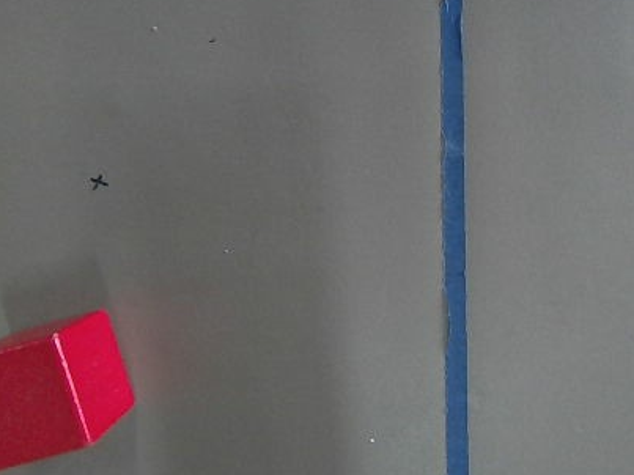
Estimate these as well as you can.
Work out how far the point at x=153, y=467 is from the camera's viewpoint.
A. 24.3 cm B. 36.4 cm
B

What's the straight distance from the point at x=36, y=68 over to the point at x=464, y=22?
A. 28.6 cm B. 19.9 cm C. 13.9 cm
B

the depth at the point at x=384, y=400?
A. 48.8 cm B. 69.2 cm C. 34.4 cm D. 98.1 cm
C

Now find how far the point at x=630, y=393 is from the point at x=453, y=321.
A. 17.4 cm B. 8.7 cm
B

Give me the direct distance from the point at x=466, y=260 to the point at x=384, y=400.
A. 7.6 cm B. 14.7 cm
A

